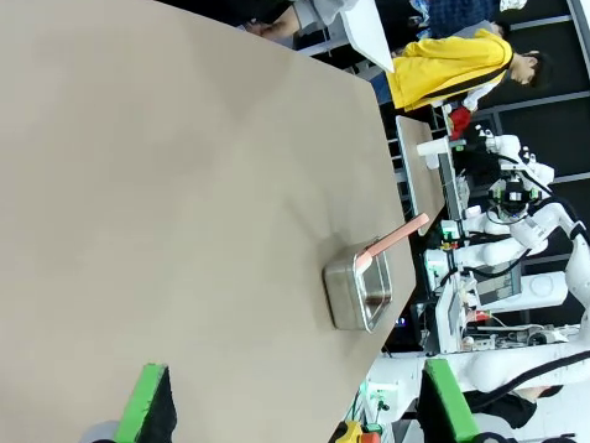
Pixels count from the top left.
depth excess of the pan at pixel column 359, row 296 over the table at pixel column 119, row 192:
30 centimetres.
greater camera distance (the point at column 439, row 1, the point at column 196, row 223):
The point at column 439, row 1.
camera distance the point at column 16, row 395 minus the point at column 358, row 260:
-45 centimetres.
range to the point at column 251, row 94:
58 centimetres.
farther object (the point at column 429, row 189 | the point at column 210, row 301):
The point at column 429, row 189.
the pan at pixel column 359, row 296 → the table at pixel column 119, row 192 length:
40 centimetres.
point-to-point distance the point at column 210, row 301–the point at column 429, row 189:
227 centimetres.
